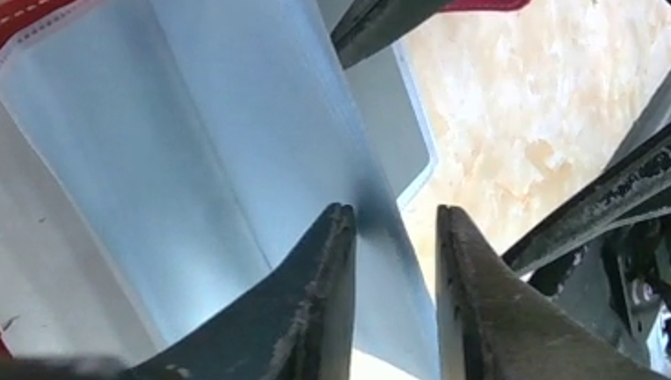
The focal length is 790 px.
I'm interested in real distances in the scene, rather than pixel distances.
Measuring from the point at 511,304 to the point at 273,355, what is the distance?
3.1cm

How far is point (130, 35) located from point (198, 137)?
0.024 m

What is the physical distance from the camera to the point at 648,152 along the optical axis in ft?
0.451

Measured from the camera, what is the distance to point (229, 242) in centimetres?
17.3

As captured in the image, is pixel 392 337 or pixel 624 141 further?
pixel 624 141

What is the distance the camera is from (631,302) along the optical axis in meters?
0.421

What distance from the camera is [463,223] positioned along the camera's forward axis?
13.0cm

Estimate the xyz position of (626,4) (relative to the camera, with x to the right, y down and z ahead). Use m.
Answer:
(0.170, -0.108, 0.443)

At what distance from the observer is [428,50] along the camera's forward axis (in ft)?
0.899

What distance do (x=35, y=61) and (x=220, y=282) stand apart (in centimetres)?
6.2

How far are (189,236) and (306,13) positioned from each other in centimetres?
6.0

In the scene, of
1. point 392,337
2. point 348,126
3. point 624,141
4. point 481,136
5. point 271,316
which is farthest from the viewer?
point 624,141

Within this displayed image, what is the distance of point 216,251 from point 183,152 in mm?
24

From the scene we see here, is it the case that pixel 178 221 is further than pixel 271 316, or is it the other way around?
pixel 178 221

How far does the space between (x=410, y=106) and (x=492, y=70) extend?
93 millimetres

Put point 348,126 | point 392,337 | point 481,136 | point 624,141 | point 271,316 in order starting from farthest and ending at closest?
1. point 624,141
2. point 481,136
3. point 392,337
4. point 348,126
5. point 271,316

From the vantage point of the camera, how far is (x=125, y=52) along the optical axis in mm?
151

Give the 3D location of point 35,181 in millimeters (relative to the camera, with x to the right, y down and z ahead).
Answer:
(-56, -2, 153)

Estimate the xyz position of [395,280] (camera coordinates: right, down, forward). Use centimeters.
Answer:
(1.2, 1.7, 15.4)

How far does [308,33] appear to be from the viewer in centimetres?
13.2

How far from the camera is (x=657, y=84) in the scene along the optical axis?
1.600 feet

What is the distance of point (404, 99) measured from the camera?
0.229 meters
